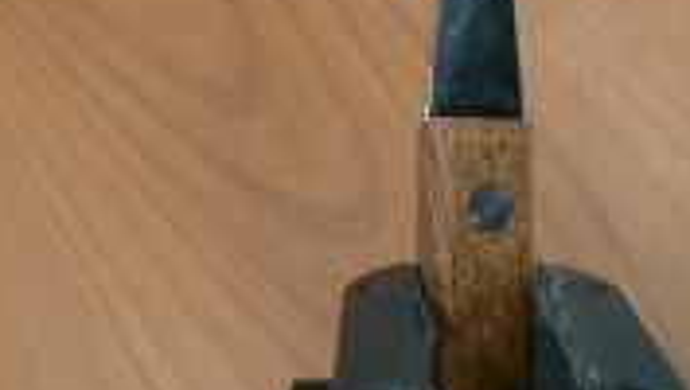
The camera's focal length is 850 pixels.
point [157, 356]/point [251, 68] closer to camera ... point [157, 356]
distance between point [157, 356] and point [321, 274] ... 40 millimetres
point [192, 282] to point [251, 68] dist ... 59 millimetres
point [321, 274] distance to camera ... 183 millimetres
